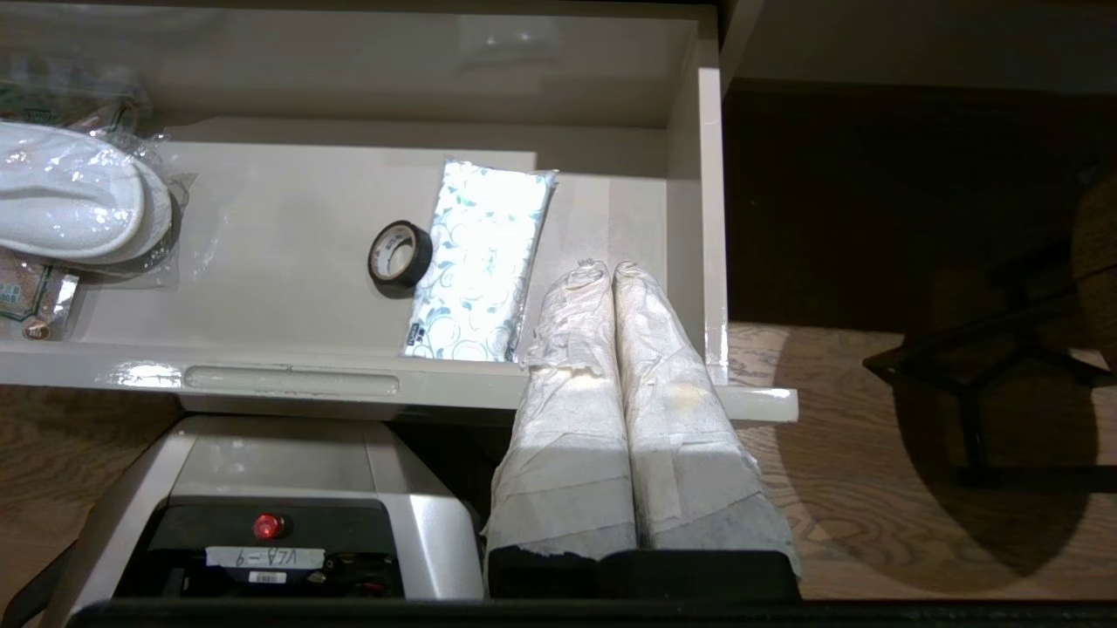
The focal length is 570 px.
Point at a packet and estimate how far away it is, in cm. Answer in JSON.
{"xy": [480, 261], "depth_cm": 50.1}
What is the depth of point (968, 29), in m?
0.46
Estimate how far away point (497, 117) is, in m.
0.56
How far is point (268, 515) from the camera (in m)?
0.61
